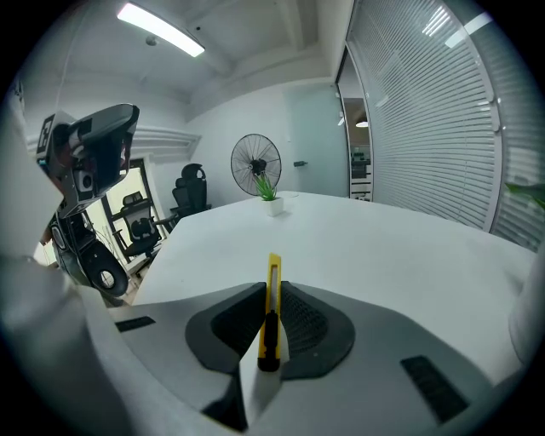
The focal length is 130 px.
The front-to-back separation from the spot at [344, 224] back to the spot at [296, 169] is 1.82 m.
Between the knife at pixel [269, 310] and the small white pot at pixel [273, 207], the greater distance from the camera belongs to the small white pot.
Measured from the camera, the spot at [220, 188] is 2.66 m away.
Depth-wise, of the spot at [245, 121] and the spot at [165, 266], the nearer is the spot at [165, 266].
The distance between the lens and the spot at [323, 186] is 2.07 m.
